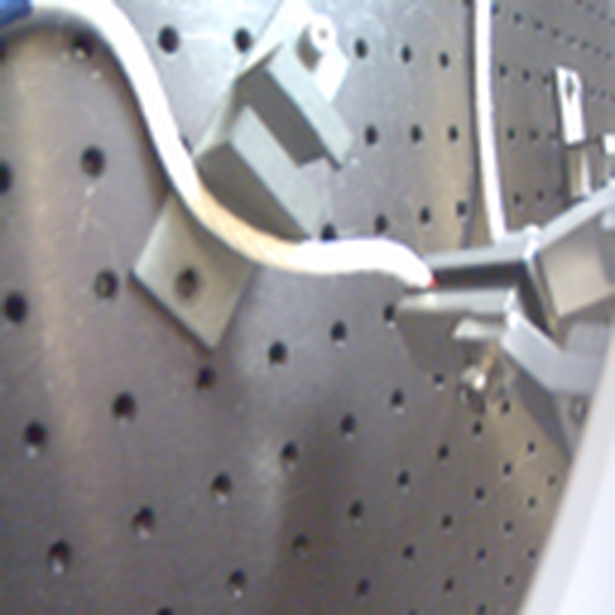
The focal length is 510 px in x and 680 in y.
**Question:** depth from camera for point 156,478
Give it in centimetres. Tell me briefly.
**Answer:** Maybe 13.1 centimeters.

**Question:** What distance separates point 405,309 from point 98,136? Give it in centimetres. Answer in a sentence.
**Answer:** My estimate is 8.7 centimeters.

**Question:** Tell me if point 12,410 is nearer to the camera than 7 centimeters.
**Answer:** No.

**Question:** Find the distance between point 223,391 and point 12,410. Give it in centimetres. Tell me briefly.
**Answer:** Just about 6.0 centimeters.

